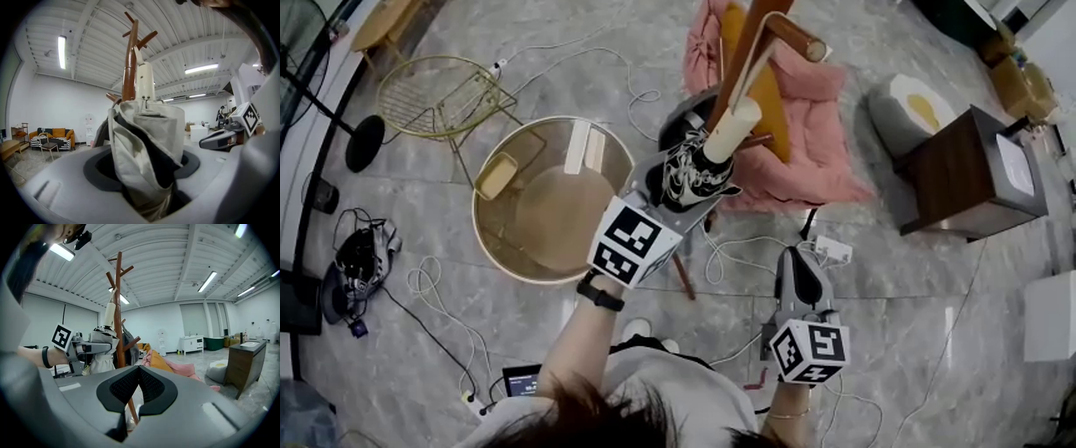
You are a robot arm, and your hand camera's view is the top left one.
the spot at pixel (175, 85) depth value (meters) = 2.9
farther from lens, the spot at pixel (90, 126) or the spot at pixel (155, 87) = spot at pixel (155, 87)
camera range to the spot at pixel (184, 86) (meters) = 3.2
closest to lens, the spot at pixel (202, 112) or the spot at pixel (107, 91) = spot at pixel (107, 91)
